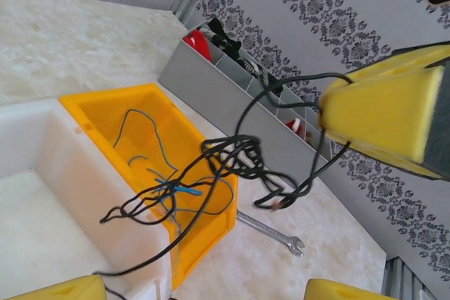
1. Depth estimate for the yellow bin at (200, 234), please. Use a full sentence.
Measured from the camera, the yellow bin at (200, 234) is 29.1 cm away.
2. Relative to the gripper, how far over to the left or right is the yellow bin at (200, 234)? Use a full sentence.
Seen from the wrist camera, the yellow bin at (200, 234) is offset from the fingertips by 0.4 cm to the left.
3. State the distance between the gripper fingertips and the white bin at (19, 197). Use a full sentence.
Measured from the fingertips, the white bin at (19, 197) is 22.4 cm away.
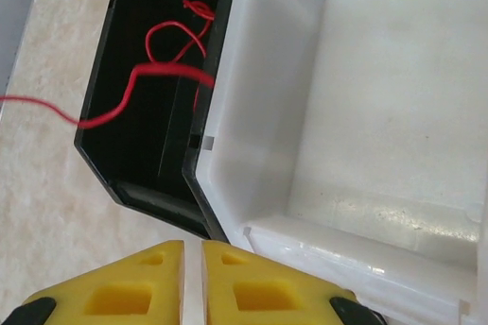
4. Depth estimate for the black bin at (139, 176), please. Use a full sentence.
Measured from the camera, the black bin at (139, 176) is 29.3 cm away.
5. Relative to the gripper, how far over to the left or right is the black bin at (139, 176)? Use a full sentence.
Seen from the wrist camera, the black bin at (139, 176) is offset from the fingertips by 4.1 cm to the left.
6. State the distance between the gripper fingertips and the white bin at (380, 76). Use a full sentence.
Measured from the fingertips, the white bin at (380, 76) is 16.5 cm away.
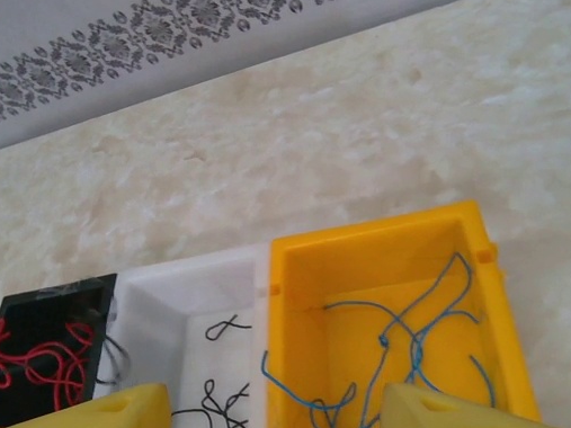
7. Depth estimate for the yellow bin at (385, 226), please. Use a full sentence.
Measured from the camera, the yellow bin at (385, 226) is 24.9 cm away.
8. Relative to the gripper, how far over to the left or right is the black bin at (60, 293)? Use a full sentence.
Seen from the wrist camera, the black bin at (60, 293) is offset from the fingertips by 16.2 cm to the left.
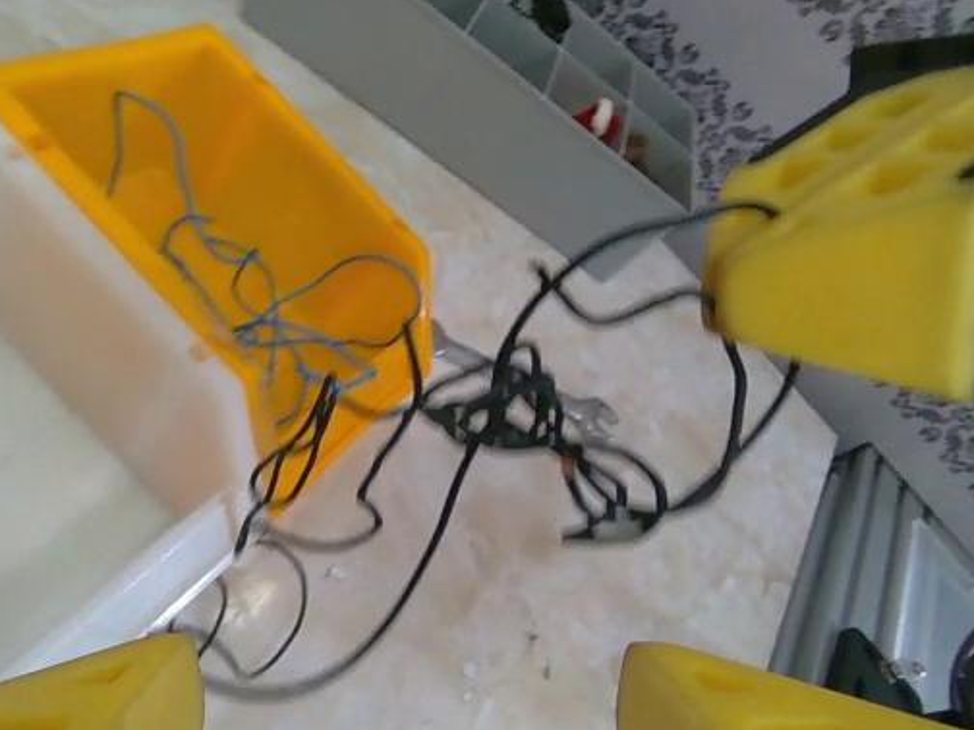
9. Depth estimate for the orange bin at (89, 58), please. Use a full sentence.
Measured from the camera, the orange bin at (89, 58) is 28.0 cm away.
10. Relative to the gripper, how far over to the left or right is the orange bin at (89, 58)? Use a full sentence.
Seen from the wrist camera, the orange bin at (89, 58) is offset from the fingertips by 12.0 cm to the left.
